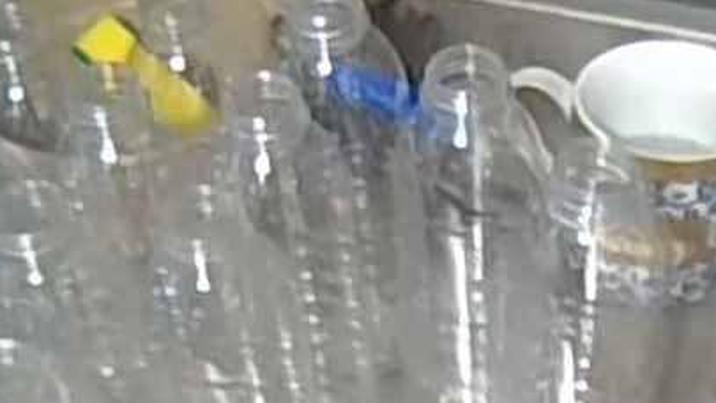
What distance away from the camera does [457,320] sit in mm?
579

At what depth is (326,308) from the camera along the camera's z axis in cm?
61.7

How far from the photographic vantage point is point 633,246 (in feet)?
2.213

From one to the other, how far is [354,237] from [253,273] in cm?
5.7

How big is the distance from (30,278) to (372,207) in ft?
0.562

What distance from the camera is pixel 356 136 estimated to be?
1.924 feet

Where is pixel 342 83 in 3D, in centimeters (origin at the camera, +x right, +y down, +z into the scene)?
(-0.7, -4.9, 57.7)

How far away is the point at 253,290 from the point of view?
566 mm

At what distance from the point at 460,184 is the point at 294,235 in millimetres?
75

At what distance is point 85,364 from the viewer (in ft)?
1.811

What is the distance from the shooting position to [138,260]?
21.87 inches

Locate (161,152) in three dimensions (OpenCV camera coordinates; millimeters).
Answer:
(-76, -19, 534)

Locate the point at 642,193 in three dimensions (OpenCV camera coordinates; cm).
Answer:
(12.9, -0.4, 63.4)

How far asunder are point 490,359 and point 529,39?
0.627ft

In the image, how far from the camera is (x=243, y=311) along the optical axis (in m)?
0.554

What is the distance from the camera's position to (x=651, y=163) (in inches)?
24.95
